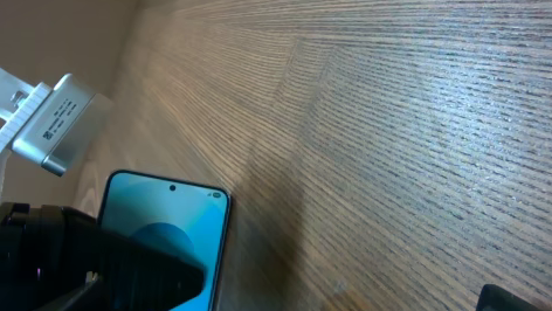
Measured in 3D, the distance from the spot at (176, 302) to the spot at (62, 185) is 68.9 cm.
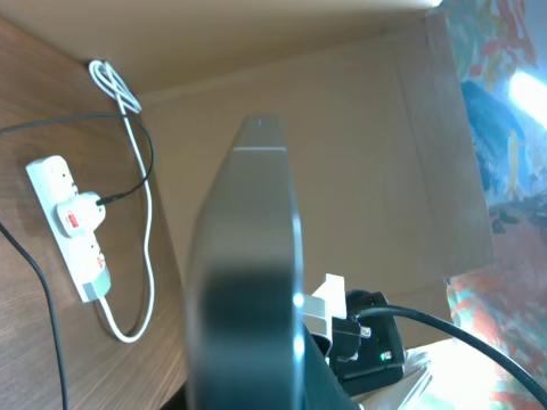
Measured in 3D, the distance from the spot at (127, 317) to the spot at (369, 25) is 77.1 cm.
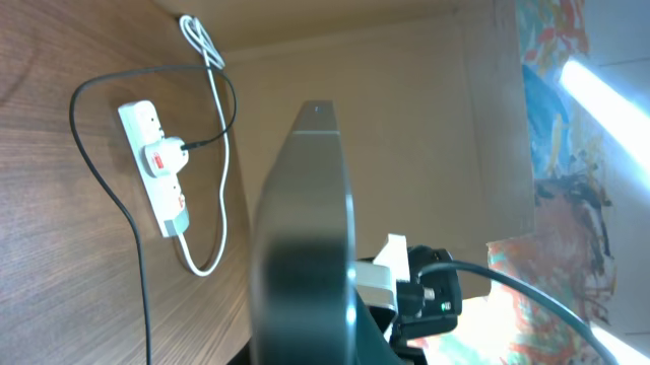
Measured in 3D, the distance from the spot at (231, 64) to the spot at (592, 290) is 282.1 cm.
